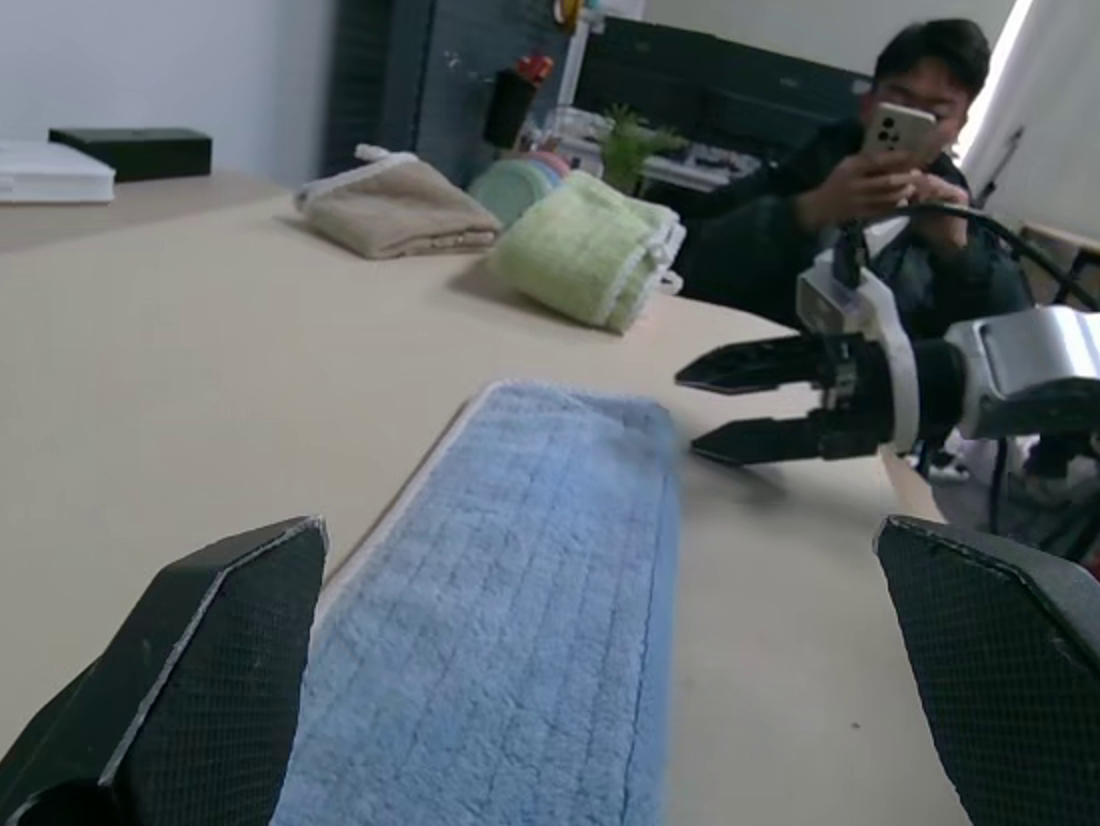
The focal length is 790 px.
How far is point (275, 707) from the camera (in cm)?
8.4
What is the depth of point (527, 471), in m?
0.366
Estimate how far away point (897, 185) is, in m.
1.045
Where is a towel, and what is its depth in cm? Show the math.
Location: (393, 207)
Endpoints: (335, 176), (472, 251)
Apparent span = √((472 - 335)² + (251 - 176)²) = 156 px
Physical span ≈ 14.2 cm
Depth = focal length · physical span / apparent span = 790 · 14.2 / 156 = 71.9 cm
